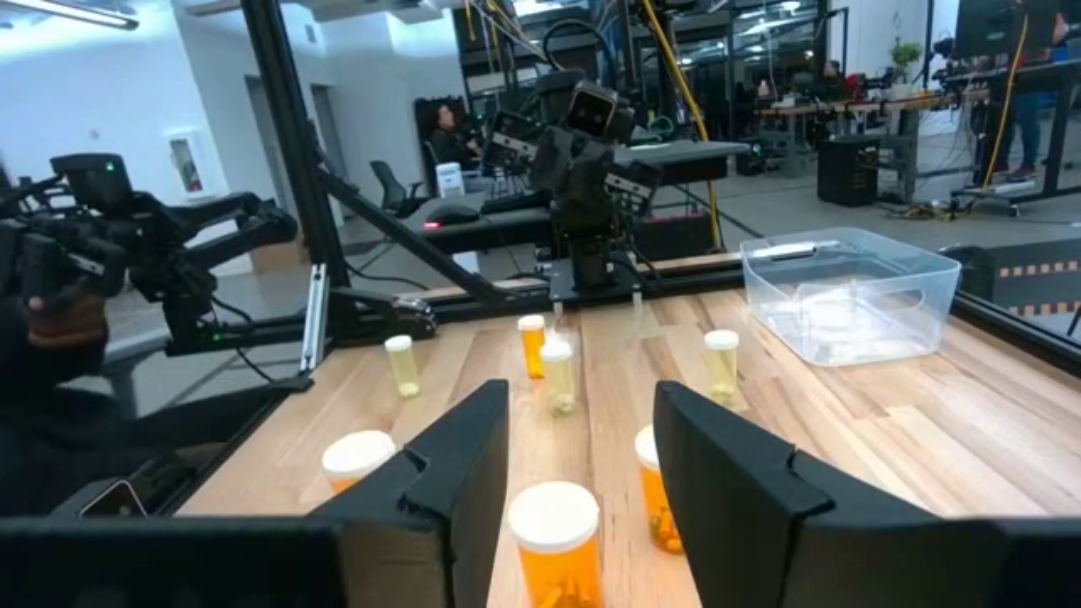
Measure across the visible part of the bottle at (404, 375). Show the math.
True span ≈ 6.5 cm
Edge pixels: (397, 336), (408, 397)
Span in pixels = √((408 - 397)² + (397 - 336)²) = 62 px
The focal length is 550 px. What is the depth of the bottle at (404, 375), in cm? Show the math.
Distance from the camera = focal length · true span / span in pixels = 550 · 6.5 / 62 = 57.7 cm
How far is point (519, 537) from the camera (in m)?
0.254
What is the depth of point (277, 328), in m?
0.758
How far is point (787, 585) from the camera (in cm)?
6.1
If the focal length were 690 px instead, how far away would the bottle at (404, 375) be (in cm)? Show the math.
Distance from the camera = focal length · true span / span in pixels = 690 · 6.5 / 62 = 72.3 cm
